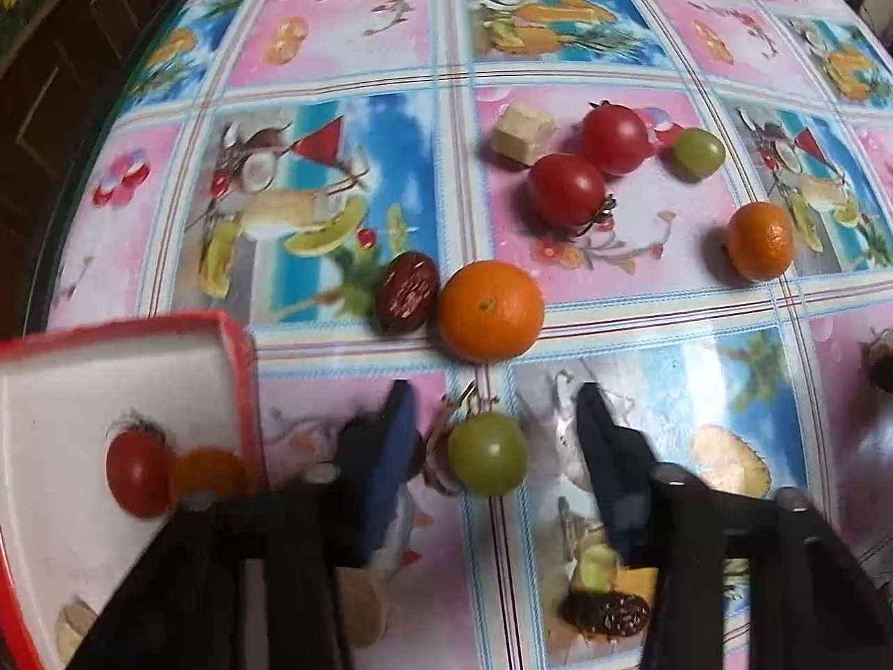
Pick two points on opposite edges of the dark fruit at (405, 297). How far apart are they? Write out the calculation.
Real size ≈ 3.0 cm
Opposite edges: (388, 332), (426, 256)
Size in the image = sqrt((426 - 388)^2 + (332 - 256)^2) = 85 px
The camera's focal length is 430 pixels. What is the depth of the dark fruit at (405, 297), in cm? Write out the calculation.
Distance = focal length * real size / size in the image = 430 * 3.0 / 85 = 15.2 cm
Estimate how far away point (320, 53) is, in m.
0.212
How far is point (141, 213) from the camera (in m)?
0.159
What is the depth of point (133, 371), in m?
0.129
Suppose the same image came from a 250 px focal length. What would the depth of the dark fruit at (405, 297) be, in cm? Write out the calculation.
Distance = focal length * real size / size in the image = 250 * 3.0 / 85 = 8.8 cm
